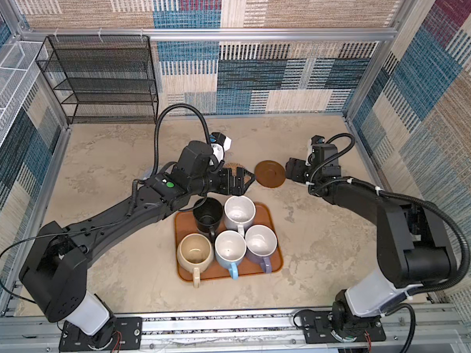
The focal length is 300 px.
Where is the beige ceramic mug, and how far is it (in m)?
(195, 251), 0.866 m
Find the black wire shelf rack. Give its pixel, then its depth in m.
(96, 79), 1.115 m
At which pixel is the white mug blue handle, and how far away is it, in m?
(230, 245), 0.833 m
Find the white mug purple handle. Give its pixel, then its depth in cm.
(261, 241), 86.6 cm
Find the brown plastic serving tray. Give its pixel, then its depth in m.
(214, 242), 0.788 m
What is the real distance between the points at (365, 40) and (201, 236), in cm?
84.7
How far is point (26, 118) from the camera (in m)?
0.998
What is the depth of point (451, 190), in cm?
77.4
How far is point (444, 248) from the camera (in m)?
0.475
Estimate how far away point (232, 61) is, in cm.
107.4
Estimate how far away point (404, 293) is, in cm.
51.6
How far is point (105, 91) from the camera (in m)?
1.160
